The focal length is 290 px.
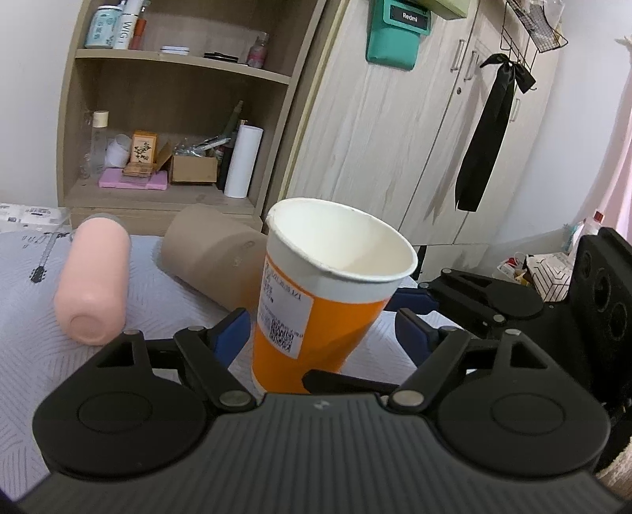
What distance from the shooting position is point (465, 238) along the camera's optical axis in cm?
112.2

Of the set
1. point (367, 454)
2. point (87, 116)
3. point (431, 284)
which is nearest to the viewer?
point (367, 454)

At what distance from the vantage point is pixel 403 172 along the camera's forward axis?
2.442 feet

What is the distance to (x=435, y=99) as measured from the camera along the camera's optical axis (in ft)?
2.155

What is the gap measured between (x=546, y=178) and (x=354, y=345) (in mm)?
1382

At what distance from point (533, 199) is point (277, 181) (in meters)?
1.177

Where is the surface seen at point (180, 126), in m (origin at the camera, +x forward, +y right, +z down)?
(0.729, -0.398, -0.338)

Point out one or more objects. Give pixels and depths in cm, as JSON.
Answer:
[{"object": "tan cup", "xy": [213, 257], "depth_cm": 23.0}, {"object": "pink cylinder", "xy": [93, 285], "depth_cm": 15.7}]

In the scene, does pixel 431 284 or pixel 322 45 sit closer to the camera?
pixel 431 284

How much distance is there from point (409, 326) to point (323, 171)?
1.811ft

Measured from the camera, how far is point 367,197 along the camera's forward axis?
28.95 inches

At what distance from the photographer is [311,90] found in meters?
0.534

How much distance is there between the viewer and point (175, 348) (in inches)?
3.38

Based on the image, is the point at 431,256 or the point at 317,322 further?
the point at 431,256

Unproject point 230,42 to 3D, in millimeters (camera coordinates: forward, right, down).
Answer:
(657, -251, -567)

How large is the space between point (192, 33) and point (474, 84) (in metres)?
0.811

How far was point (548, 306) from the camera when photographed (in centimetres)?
14.7

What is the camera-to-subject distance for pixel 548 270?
544 mm
